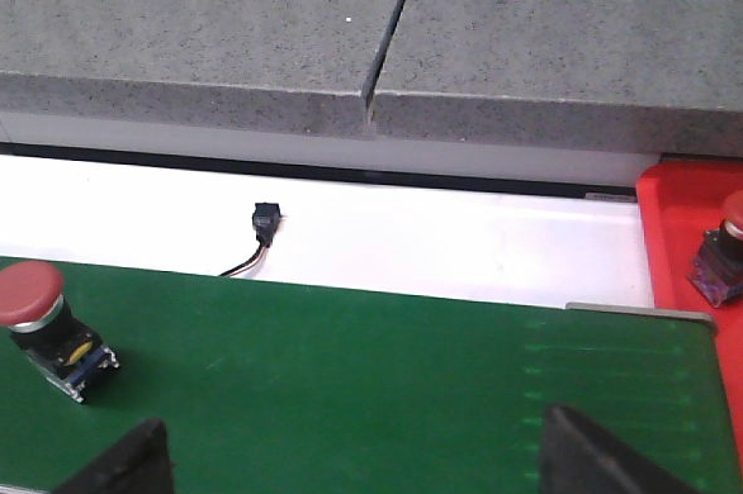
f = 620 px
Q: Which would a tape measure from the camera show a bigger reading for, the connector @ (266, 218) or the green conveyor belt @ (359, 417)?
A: the connector
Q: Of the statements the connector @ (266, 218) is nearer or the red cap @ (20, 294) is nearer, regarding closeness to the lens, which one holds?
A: the red cap is nearer
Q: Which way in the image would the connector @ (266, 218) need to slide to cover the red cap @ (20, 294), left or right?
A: left
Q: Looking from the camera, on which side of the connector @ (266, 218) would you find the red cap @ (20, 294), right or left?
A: left
